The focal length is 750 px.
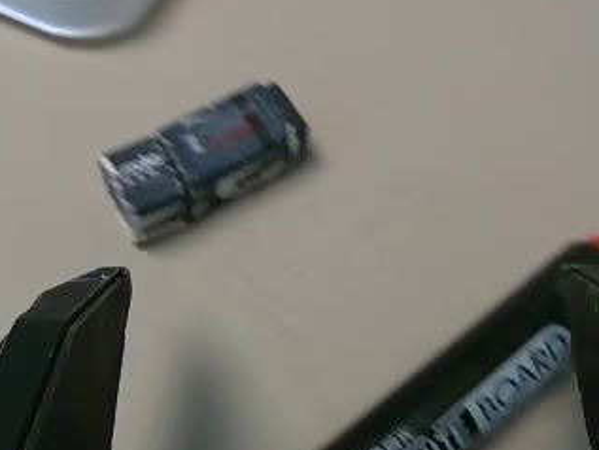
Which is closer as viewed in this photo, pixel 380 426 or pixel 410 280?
pixel 380 426

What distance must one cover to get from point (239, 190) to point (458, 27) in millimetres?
72

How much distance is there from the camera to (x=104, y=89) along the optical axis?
0.578ft

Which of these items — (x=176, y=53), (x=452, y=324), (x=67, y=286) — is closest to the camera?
(x=67, y=286)

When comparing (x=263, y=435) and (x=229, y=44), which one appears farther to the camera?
(x=229, y=44)

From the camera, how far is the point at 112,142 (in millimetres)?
170

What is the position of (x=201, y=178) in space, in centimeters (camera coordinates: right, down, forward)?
(-2.0, -1.0, 15.5)

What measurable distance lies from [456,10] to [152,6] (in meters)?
0.077

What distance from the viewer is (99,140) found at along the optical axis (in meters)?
0.170

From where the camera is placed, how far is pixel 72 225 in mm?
159

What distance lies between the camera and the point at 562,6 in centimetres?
19.4

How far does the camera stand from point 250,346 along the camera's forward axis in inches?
5.88

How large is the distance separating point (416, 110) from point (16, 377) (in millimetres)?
118

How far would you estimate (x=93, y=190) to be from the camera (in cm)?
16.4

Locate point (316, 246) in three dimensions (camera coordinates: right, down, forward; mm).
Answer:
(4, 5, 161)

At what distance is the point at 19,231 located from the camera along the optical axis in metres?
0.156

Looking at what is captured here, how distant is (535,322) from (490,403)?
0.019m

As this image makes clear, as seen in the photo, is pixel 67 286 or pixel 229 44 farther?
pixel 229 44

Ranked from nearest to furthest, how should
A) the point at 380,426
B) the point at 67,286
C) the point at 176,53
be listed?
the point at 67,286
the point at 380,426
the point at 176,53

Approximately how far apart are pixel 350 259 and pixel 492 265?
1.23 inches

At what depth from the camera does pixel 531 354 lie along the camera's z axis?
14.6 centimetres

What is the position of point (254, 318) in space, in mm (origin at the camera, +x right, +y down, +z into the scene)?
(-9, 19, 152)

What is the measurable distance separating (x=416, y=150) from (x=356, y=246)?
29mm
